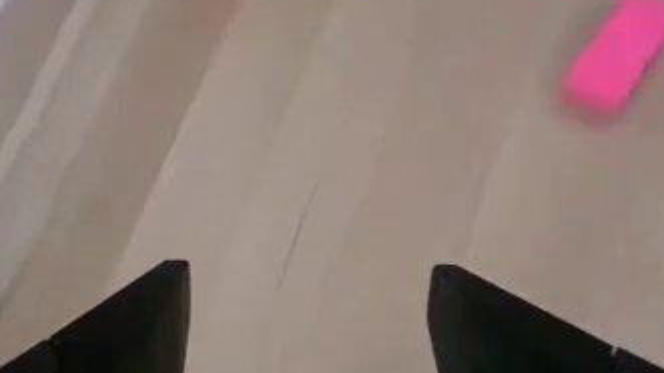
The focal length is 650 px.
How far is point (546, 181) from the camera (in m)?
0.26
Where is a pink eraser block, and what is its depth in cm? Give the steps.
Position in the image: (608, 69)
Edge pixels: (600, 34), (646, 66)
Span in pixels = √((646 - 600)² + (66 - 34)²) = 56 px
Physical span ≈ 2.1 cm
Depth = focal length × physical span / span in pixels = 650 × 2.1 / 56 = 24.4 cm
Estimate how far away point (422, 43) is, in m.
0.29
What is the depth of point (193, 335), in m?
0.28
